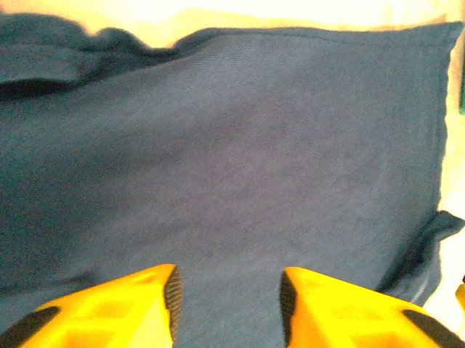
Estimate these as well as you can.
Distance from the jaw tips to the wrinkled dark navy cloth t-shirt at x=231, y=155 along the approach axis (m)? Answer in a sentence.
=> The remaining forward travel before the fingers are even with the wrinkled dark navy cloth t-shirt at x=231, y=155 is 0.065 metres.
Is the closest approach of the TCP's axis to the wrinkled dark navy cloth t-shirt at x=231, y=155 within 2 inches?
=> Yes.
